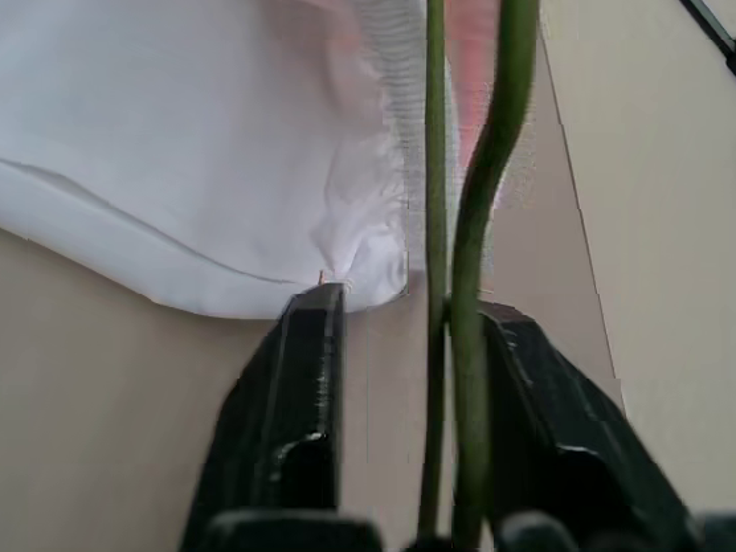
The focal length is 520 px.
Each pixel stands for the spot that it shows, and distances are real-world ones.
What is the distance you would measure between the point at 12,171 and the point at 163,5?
0.294ft

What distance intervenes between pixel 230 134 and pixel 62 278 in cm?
8.3

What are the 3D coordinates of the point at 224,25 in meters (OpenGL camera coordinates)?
(-0.060, 0.104, -0.215)

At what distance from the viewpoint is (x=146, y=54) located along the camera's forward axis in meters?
0.197

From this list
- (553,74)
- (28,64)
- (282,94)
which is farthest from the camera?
(553,74)

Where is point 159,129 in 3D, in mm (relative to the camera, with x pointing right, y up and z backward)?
(-78, 55, -194)

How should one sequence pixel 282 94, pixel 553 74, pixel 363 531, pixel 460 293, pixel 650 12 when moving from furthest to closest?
pixel 650 12 > pixel 553 74 > pixel 282 94 > pixel 460 293 > pixel 363 531

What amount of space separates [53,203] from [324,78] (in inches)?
4.83

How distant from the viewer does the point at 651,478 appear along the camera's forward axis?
0.061 m

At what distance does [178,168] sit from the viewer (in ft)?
0.639

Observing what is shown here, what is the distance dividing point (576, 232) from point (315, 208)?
0.180m

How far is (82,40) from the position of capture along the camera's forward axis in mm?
186

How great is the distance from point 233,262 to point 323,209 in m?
0.046

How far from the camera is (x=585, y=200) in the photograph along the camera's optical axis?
33.2 centimetres

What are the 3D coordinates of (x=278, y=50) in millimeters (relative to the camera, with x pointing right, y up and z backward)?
(-39, 98, -225)

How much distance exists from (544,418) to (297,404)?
3.0cm

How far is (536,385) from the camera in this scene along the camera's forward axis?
0.067m

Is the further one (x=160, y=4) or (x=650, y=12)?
(x=650, y=12)

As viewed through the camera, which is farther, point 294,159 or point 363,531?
point 294,159

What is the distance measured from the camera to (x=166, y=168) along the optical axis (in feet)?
0.632

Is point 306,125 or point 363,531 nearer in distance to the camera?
point 363,531

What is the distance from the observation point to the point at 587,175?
338 millimetres

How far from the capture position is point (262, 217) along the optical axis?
20.8cm
